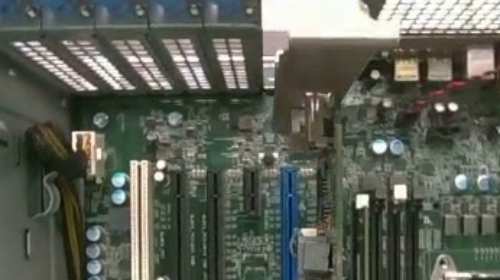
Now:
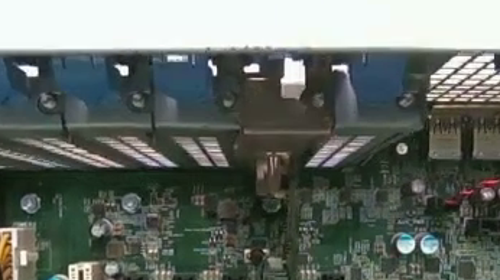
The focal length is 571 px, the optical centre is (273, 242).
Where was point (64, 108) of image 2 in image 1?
[149, 14]
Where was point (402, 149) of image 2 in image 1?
[375, 74]
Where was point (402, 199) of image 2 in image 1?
[377, 115]
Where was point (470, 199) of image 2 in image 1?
[427, 113]
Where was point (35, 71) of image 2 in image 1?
out of view
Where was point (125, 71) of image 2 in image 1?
out of view
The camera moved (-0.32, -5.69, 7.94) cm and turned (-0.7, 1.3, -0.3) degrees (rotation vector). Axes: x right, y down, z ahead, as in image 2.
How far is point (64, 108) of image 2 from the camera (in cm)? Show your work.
Same point in image 1: (149, 14)
Lens distortion: small
Without the rotation = (149, 14) rotated by (0.7, -1.3, 0.3) degrees = (136, 4)
Parallax in y = 4 - 108 = -104 px
Pixels from centre = 4 - 242 = -238 px
Depth = (focal length * move down - pixels from centre * move ahead) / parallax = (571 * (-5.69) - (-238) * 7.94) / (-104) = (-3248.99 - (-1889.72)) / (-104) = -1359.27 / (-104) = 13.1 cm
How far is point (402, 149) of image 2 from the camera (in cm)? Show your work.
Same point in image 1: (375, 74)
Lens distortion: small
Without the rotation = (375, 74) rotated by (0.7, -1.3, 0.3) degrees = (363, 68)
Parallax in y = 68 - 149 = -81 px
Pixels from centre = 68 - 242 = -174 px
Depth = (focal length * move down - pixels from centre * move ahead) / parallax = (571 * (-5.69) - (-174) * 7.94) / (-81) = (-3248.99 - (-1381.56)) / (-81) = -1867.43 / (-81) = 23.1 cm
